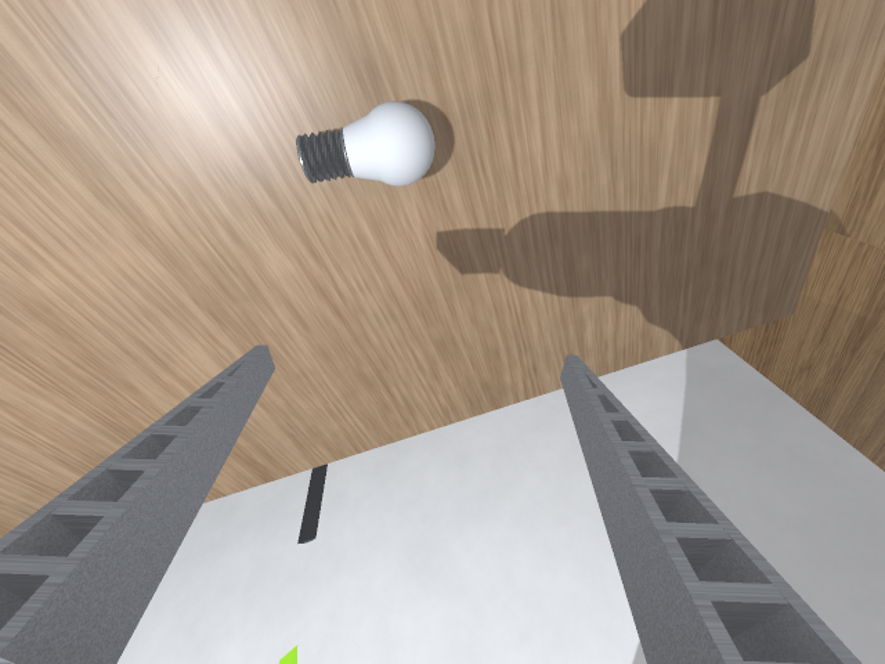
Q1. What's the approach distance from the fingertips to the bulb? Reply in plain English.
A1. 0.111 meters ahead.

Q2. Tell me if the tool tip is pointed at the bulb with no more than 0.03 meters of miss. True or false?
A2. False

Q3. Which one's nearer to the gripper jaws — the surface at (379,309) or the surface at (221,2)? Reply in plain English.
A3. My pick is the surface at (379,309).

Q4. How far do the arm's fingertips sit from the surface at (83,60)? Reply in plain English.
A4. About 0.238 meters straight-line.

